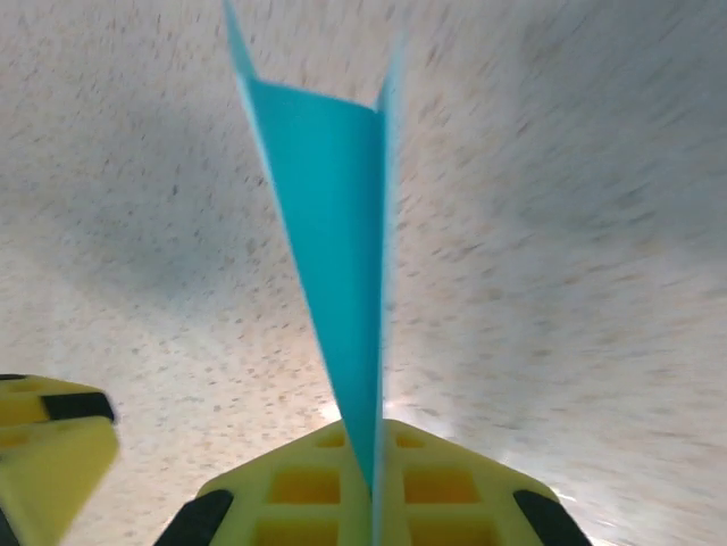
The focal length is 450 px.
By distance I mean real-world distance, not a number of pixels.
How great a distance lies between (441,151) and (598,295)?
3.18 inches

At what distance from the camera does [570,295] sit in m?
0.16

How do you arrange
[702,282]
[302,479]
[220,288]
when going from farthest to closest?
[220,288] → [702,282] → [302,479]

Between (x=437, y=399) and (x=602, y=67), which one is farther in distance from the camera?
(x=437, y=399)

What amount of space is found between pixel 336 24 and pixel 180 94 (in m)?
0.10

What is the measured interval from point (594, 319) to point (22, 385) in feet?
0.70

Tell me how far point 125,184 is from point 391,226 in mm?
180

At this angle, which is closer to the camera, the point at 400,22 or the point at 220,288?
the point at 400,22

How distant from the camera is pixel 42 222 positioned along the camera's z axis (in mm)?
315

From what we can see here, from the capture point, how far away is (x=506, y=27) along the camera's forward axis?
6.53 inches

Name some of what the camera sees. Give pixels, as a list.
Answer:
- folded paper (335, 228)

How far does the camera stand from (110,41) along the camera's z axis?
0.27 metres

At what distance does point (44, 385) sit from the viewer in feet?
0.56

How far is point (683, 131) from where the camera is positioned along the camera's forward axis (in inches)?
5.64

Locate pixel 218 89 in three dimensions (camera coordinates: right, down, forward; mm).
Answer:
(-77, -99, 232)

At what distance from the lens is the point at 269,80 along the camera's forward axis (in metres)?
0.22

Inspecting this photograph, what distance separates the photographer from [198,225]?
0.24 m

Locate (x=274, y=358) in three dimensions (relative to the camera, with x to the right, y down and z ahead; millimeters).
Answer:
(-46, 41, 226)
